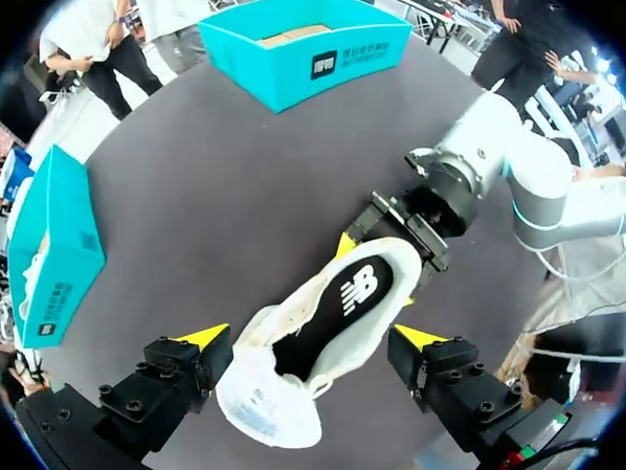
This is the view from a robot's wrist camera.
Please determine how far apart the spot at pixel (231, 225) and the shoe at (284, 385) are.
A. 351 millimeters
B. 136 millimeters
C. 219 millimeters
C
How far away does the shoe at (284, 385) sit from the point where this was shot?
A. 181 millimeters
B. 84 millimeters
C. 57 millimeters
D. 123 millimeters
A
Where along the depth axis is the spot at pixel (231, 225), counting from the camera?
A. 300 millimeters
B. 494 millimeters
A
Tell me how far it is between the spot at pixel (411, 85) and the spot at pixel (387, 90).
A. 86 millimeters
B. 183 millimeters
C. 391 millimeters
A
Do you think the spot at pixel (484, 265) or the spot at pixel (411, 85) is closer to the camera?
A. the spot at pixel (484, 265)
B. the spot at pixel (411, 85)
A
Which is at a greater distance from the camera, the spot at pixel (169, 101) or the spot at pixel (162, 202)?
A. the spot at pixel (169, 101)
B. the spot at pixel (162, 202)
A
